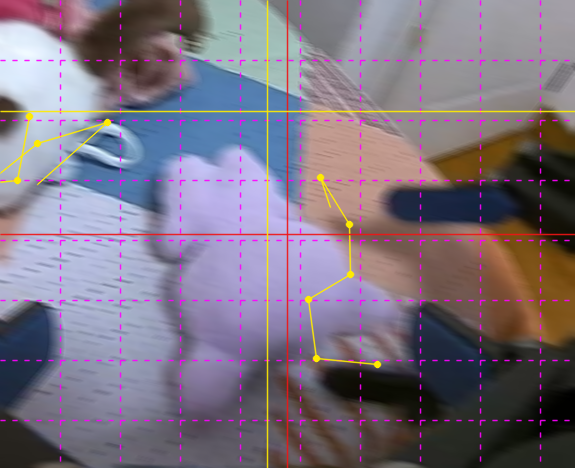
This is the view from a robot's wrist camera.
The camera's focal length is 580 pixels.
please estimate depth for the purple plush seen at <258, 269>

about 22.8 centimeters

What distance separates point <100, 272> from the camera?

about 23.9 centimeters

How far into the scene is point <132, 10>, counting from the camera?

about 21.3 centimeters

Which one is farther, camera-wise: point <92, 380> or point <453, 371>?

point <92, 380>

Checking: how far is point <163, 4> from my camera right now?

about 21.9 centimeters

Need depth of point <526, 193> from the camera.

about 22.5 centimeters

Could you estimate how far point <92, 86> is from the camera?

about 22.4 centimeters

